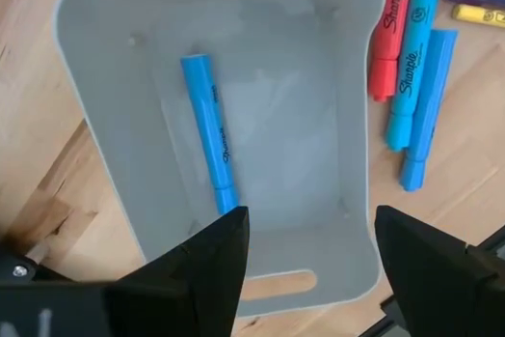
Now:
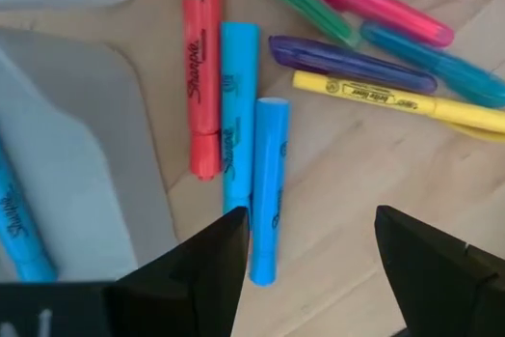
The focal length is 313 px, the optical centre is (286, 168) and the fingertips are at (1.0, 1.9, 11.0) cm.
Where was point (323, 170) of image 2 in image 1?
[464, 88]
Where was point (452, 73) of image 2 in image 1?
out of view
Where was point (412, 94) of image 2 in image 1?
out of view
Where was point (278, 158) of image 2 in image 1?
[444, 76]
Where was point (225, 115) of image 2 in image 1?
[411, 42]
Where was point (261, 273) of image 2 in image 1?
[414, 180]
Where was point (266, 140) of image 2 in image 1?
[437, 62]
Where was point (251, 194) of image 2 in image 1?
[414, 112]
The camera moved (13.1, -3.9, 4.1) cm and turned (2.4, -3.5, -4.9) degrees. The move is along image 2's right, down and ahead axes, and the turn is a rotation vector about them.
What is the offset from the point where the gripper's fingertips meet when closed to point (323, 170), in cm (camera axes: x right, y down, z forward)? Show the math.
In image 1: (464, 88)
Lens distortion: small
With the camera's turn undone = (464, 88) rotated by (-2.4, 3.5, 4.9) degrees = (494, 116)
Disparity in x = 494 - 323 = 171 px
Pixels from centre = 494 - 286 = 208 px
Depth = (focal length · move right - pixels from centre · move ahead) / disparity = (313 · 13.1 - 208 · 4.1) / 171 = (4100.3 - 852.8) / 171 = 3247.5 / 171 = 19.0 cm
Right of the camera = (x - centre x) · depth / focal length = (323 - 286) · 19.0 / 313 = 2.2 cm
Down from the camera = (y - centre y) · depth / focal length = (170 - 168) · 19.0 / 313 = 0.1 cm
Offset = (right, down, depth) - fingertips = (2.2, 0.1, 19.0) - (1.0, 1.9, 11.0) = (1.2, -1.8, 8.0) cm
Between the fingers? no
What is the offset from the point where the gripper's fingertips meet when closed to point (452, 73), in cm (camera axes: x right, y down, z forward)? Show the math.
In image 1: out of view, so can't triangulate
Estimated depth ≈ 15.7 cm
Right of the camera = (x - centre x) · depth / focal length = (452 - 286) · 15.7 / 313 = 8.3 cm
Down from the camera = (y - centre y) · depth / focal length = (73 - 168) · 15.7 / 313 = -4.8 cm
Offset = (right, down, depth) - fingertips = (8.3, -4.8, 15.7) - (1.0, 1.9, 11.0) = (7.3, -6.7, 4.7) cm
Between the fingers? no
